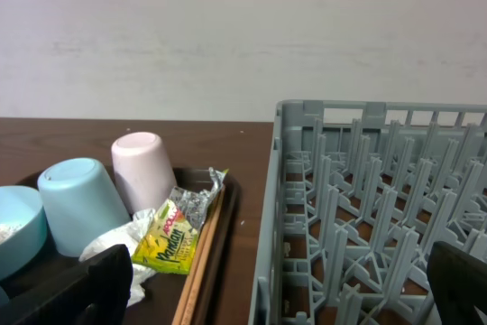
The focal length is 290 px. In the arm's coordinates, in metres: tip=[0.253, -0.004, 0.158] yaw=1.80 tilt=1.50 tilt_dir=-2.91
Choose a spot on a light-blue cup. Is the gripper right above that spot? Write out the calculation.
Light-blue cup: pixel (85, 208)
Spot straight below the gripper: below the image
Gap right in the image ≈ -0.192 m
Gap up in the image ≈ 0.159 m
Image right, in the arm's axes = (cos(yaw), sin(yaw)) = (cos(1.80), sin(1.80)) = (-0.227, 0.974)
Image up, in the arm's axes = (-sin(yaw), cos(yaw)) = (-0.974, -0.227)
Move = gap right × image right + gap up × image up = -0.192 × (-0.227, 0.974) + 0.159 × (-0.974, -0.227) = (-0.111, -0.223) m
New position = tip + move = (0.253, -0.004) + (-0.111, -0.223) = (0.142, -0.227) m
Distance to move = √((-0.111)² + (-0.223)²) = 0.249 m
Lined up (within 0.02 m)? 0.249 ≥ 0.02, so no
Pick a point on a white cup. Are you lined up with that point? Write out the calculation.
White cup: pixel (141, 162)
Spot straight below the gripper: below the image
Gap right in the image ≈ -0.159 m
Gap up in the image ≈ 0.221 m
Image right, in the arm's axes = (cos(yaw), sin(yaw)) = (cos(1.80), sin(1.80)) = (-0.227, 0.974)
Image up, in the arm's axes = (-sin(yaw), cos(yaw)) = (-0.974, -0.227)
Move = gap right × image right + gap up × image up = -0.159 × (-0.227, 0.974) + 0.221 × (-0.974, -0.227) = (-0.179, -0.205) m
New position = tip + move = (0.253, -0.004) + (-0.179, -0.205) = (0.074, -0.209) m
Distance to move = √((-0.179)² + (-0.205)²) = 0.272 m
Lined up (within 0.02 m)? 0.272 ≥ 0.02, so no
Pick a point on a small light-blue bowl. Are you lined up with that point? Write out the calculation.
Small light-blue bowl: pixel (18, 210)
Spot straight below the gripper: below the image
Gap right in the image ≈ -0.305 m
Gap up in the image ≈ 0.197 m
Image right, in the arm's axes = (cos(yaw), sin(yaw)) = (cos(1.80), sin(1.80)) = (-0.227, 0.974)
Image up, in the arm's axes = (-sin(yaw), cos(yaw)) = (-0.974, -0.227)
Move = gap right × image right + gap up × image up = -0.305 × (-0.227, 0.974) + 0.197 × (-0.974, -0.227) = (-0.123, -0.342) m
New position = tip + move = (0.253, -0.004) + (-0.123, -0.342) = (0.130, -0.346) m
Distance to move = √((-0.123)² + (-0.342)²) = 0.363 m
Lined up (within 0.02 m)? 0.363 ≥ 0.02, so no
